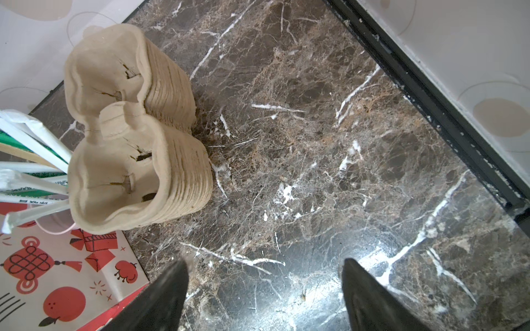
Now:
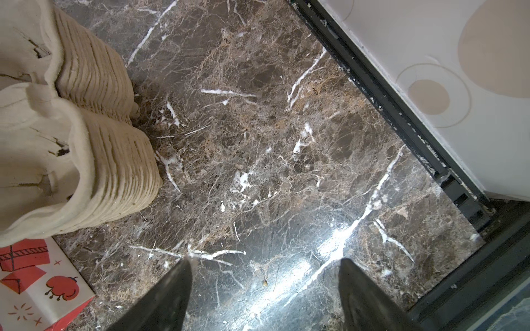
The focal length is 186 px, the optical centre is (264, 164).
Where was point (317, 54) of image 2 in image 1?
[370, 71]
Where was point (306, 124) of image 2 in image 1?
[355, 141]
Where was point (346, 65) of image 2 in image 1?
[400, 81]
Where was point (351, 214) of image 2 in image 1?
[400, 239]
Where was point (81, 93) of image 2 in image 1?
[159, 109]
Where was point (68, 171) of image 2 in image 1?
[144, 174]
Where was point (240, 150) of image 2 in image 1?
[285, 163]
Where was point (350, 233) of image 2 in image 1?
[398, 259]
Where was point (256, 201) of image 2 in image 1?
[298, 214]
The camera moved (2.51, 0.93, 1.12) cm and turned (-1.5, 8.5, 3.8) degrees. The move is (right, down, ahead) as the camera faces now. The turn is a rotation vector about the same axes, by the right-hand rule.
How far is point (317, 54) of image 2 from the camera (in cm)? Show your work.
In image 1: (370, 71)
Lens distortion: small, but non-square pixels can throw off triangulation
Depth: about 27.2 cm
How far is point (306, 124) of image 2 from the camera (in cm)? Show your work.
In image 1: (355, 141)
Lens distortion: small
Corrected for the turn = (355, 141) rotated by (1.5, -8.5, -3.8) degrees = (321, 133)
Shift in x = 321 - 306 = 15 px
Pixels from centre = 321 - 264 = 57 px
Depth = (focal length * move right - pixels from centre * move ahead) / shift = (186 * 2.51 - 57 * 1.12) / 15 = (466.86 - 63.84) / 15 = 403.02 / 15 = 26.9 cm
